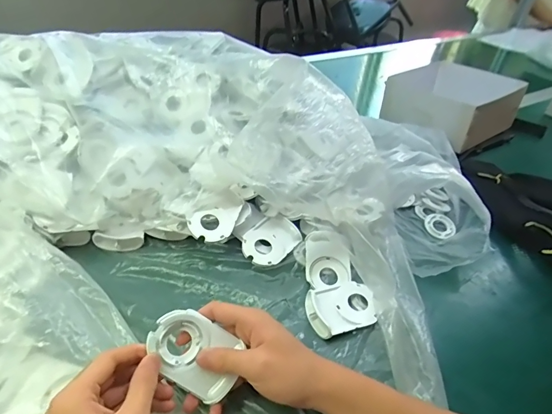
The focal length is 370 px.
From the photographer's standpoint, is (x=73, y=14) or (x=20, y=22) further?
(x=73, y=14)

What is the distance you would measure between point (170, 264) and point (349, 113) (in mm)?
298

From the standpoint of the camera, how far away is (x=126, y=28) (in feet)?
6.504

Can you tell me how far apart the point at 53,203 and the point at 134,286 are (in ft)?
0.417

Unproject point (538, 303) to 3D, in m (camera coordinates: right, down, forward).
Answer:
(0.327, 0.120, 0.459)

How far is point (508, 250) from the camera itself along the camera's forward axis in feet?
1.749

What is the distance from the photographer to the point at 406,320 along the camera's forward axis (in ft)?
1.311

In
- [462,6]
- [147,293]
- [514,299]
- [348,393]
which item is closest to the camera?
[348,393]

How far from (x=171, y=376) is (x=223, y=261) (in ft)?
0.570

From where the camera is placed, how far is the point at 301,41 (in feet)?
6.870

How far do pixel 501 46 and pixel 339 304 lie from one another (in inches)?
56.14

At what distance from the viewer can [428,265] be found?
0.486 meters

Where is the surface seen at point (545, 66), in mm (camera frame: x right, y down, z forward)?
(780, -405, 1065)

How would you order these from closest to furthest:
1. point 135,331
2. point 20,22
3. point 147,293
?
point 135,331 < point 147,293 < point 20,22

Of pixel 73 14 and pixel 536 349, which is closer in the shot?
pixel 536 349

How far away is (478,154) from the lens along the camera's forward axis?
0.734 meters

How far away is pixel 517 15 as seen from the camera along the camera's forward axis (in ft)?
4.875

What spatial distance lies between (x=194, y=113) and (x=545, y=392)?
1.772 ft

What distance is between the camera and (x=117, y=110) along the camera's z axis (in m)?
0.547

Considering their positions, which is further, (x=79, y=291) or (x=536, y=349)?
(x=536, y=349)

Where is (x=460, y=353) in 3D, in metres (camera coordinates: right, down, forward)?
(0.203, 0.161, 0.406)

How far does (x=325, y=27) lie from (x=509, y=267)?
5.608 feet

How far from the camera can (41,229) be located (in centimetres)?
44.3
